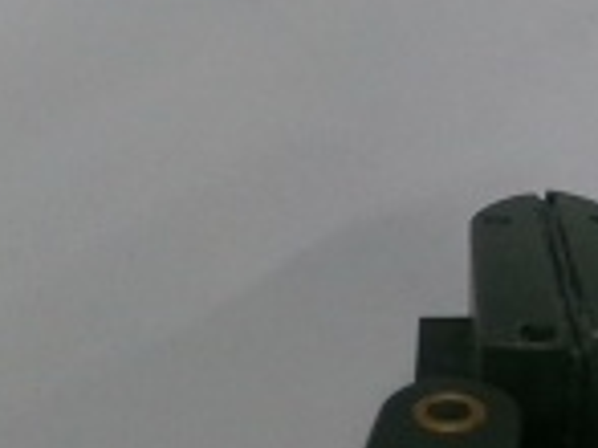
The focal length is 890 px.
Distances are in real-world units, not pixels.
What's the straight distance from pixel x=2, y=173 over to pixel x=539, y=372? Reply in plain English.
I'd say 9.5 centimeters.
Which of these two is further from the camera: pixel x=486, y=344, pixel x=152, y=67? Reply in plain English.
Pixel x=152, y=67 is the more distant one.
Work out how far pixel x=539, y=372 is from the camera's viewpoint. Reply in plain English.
I'd estimate 7.2 centimeters.
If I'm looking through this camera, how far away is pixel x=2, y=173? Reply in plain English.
The camera is 14.0 centimeters from pixel x=2, y=173.
